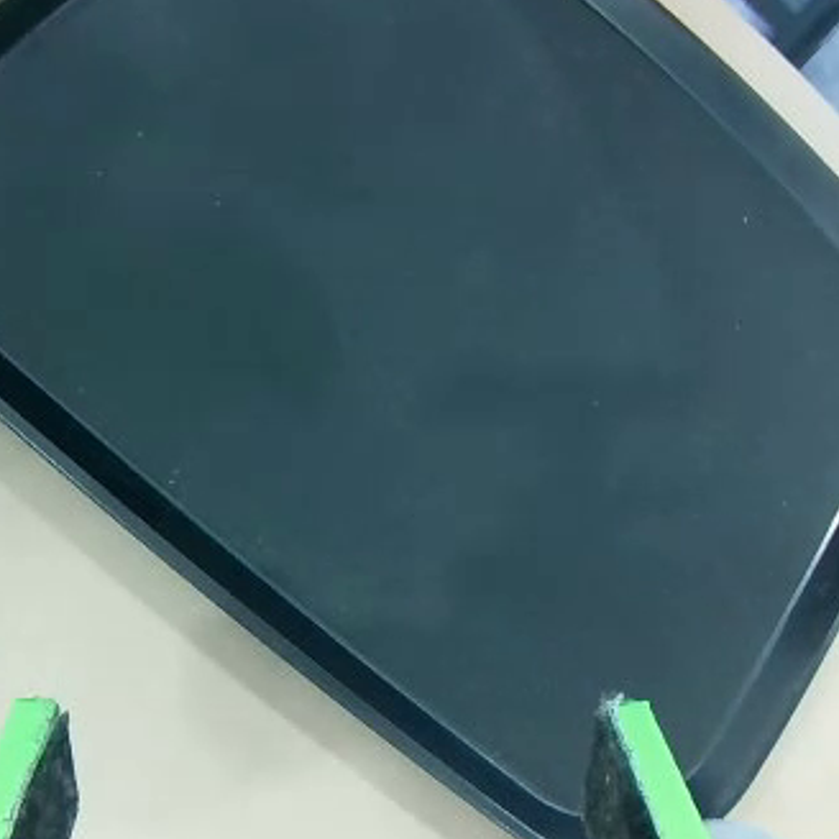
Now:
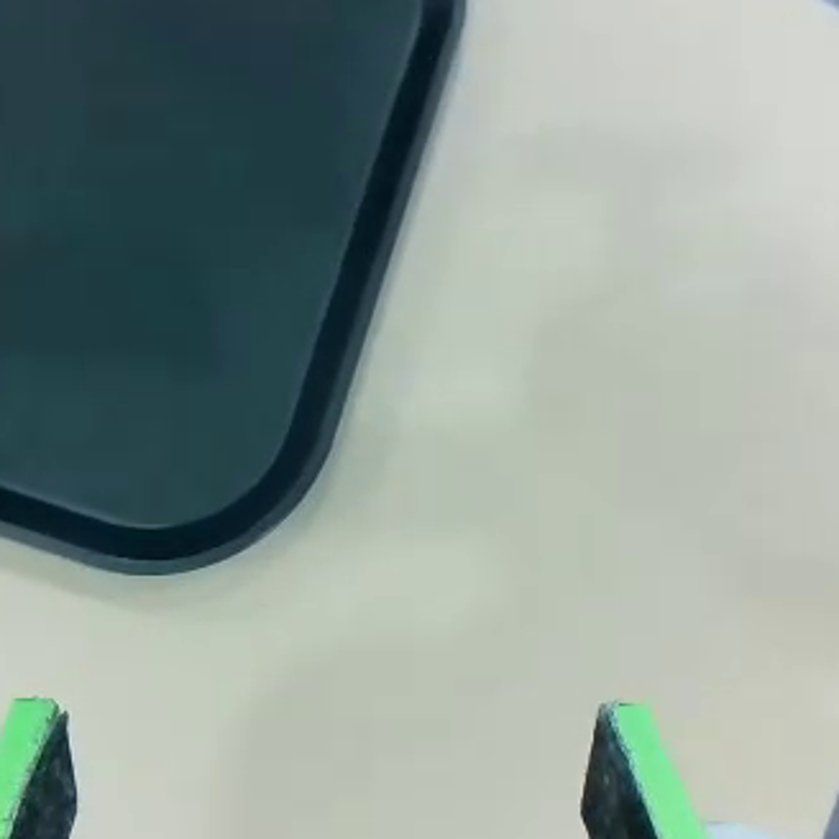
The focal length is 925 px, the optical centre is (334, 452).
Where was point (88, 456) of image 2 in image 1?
[532, 722]
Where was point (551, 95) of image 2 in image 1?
out of view
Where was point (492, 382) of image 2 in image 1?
out of view
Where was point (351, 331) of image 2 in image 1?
[791, 683]
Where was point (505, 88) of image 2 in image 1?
out of view
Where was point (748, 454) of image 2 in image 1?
out of view
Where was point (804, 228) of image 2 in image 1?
out of view
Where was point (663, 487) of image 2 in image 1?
out of view
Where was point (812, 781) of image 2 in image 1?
out of view
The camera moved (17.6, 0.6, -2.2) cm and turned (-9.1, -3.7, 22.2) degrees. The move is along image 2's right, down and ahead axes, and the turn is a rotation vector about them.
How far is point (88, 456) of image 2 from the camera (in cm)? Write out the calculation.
Same point in image 1: (532, 722)
Lens distortion: too large to triangulate
Depth ~ 29.4 cm
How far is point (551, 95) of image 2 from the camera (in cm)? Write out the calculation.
Same point in image 1: out of view, so can't triangulate
Depth ~ 32.4 cm
